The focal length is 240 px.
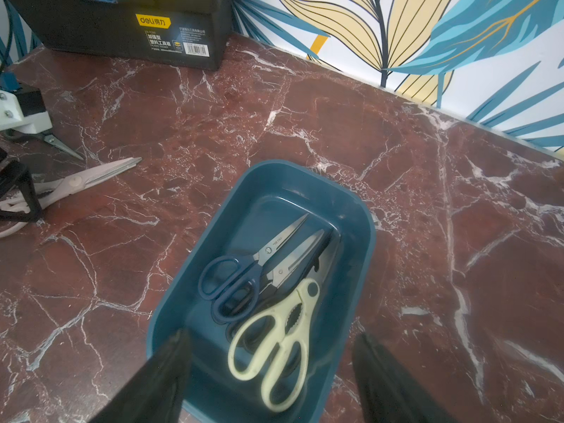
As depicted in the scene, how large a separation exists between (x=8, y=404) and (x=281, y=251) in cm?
31.2

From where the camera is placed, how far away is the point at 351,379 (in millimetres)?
268

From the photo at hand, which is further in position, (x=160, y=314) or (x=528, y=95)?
(x=528, y=95)

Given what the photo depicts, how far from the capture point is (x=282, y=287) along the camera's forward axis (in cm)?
28.9

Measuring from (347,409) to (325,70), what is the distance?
0.498m

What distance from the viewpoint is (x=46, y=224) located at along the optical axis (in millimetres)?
296

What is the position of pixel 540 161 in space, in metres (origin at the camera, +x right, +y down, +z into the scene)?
(0.433, -0.078, 0.420)

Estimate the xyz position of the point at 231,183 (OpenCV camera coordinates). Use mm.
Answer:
(-76, -39, 349)

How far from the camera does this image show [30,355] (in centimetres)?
24.2

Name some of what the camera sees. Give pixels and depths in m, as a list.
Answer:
- rounded teal plastic storage box (297, 172): 0.296 m

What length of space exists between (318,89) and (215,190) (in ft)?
0.869

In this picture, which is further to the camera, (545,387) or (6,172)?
(545,387)

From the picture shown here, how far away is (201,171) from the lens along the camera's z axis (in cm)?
35.1

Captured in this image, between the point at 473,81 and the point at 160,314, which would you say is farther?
the point at 473,81

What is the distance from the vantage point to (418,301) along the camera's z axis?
307 millimetres

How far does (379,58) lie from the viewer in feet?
1.484

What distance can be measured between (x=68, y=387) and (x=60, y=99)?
40.4cm

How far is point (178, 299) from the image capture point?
236 millimetres
